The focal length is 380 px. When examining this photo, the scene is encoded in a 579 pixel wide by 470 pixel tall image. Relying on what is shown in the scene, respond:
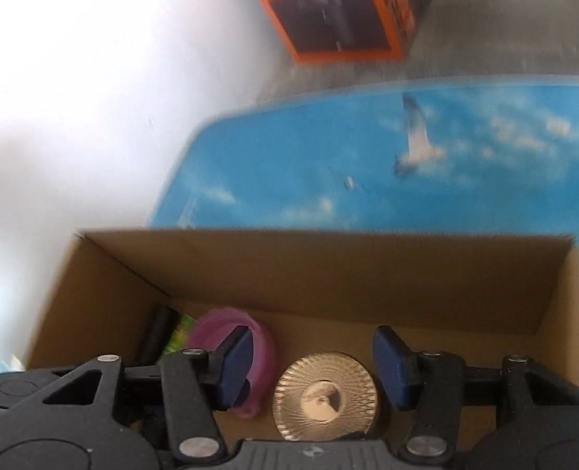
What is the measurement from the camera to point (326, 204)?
31.2 centimetres

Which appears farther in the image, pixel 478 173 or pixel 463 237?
pixel 478 173

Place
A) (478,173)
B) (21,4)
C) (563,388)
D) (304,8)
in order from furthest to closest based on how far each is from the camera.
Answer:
(304,8) → (21,4) → (478,173) → (563,388)

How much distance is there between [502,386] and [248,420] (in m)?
0.20

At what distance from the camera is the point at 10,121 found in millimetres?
624

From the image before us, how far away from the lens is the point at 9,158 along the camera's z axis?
25.05 inches

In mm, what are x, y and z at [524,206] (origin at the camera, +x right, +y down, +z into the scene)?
(161, -21, 233)

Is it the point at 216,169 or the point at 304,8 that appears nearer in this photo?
the point at 216,169

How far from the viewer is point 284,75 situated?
130.8 centimetres

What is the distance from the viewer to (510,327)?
0.18m

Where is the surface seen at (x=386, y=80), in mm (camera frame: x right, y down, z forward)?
(282, -460, 1066)

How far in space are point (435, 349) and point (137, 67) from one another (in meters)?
0.95

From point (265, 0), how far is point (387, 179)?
106.4 centimetres

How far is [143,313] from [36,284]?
1.971 feet

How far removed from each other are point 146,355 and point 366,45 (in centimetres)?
110.3

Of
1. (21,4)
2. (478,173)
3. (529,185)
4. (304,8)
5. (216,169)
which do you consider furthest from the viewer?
(304,8)

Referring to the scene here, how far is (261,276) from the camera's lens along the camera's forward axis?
216mm

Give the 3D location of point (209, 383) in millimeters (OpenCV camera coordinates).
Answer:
(-20, 36, 89)

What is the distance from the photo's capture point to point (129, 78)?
860mm

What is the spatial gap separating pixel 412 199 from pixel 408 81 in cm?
88.9

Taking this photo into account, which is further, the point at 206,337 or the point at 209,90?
the point at 209,90

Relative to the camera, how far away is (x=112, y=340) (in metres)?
0.28

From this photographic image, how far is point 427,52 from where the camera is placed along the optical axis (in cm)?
105.3
